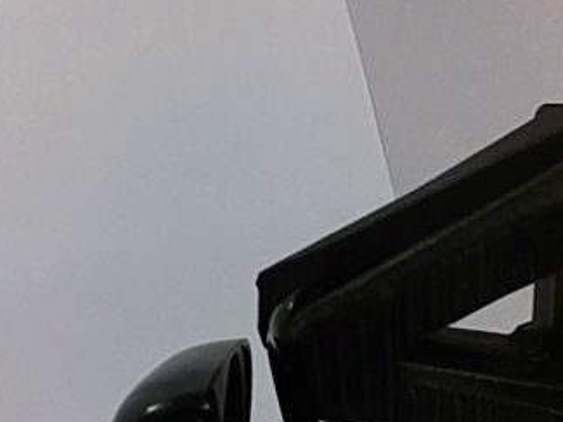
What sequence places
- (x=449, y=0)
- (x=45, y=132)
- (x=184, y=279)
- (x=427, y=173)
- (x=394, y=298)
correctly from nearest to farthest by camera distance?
(x=394, y=298) < (x=45, y=132) < (x=184, y=279) < (x=449, y=0) < (x=427, y=173)

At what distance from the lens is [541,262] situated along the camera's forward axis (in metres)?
0.076

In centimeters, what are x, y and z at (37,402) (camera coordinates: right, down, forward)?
(-26.5, 19.9, 57.5)

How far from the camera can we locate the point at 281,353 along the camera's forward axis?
85mm

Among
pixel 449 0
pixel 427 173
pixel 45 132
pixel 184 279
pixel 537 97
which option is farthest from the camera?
pixel 427 173

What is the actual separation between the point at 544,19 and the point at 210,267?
0.580 meters

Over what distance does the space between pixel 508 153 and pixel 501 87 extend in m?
0.809

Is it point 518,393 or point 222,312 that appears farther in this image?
point 222,312

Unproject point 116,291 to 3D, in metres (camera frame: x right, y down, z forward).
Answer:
(-0.191, 0.090, 0.662)

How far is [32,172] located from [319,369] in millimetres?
611

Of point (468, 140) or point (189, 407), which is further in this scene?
point (468, 140)

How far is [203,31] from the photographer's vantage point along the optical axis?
0.803m

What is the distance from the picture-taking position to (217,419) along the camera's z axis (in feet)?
0.281

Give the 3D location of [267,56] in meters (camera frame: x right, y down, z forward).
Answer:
(-0.022, -0.234, 0.872)

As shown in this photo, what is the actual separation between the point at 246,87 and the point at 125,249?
0.304 m

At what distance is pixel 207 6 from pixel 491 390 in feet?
2.661

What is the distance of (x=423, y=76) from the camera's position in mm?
935

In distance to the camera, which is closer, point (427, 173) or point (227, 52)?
point (227, 52)

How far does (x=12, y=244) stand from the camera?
592 mm

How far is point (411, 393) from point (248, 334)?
2.305 ft

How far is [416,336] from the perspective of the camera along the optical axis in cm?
8.0

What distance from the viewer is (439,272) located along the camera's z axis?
0.078 metres

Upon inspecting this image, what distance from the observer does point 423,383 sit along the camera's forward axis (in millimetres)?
81
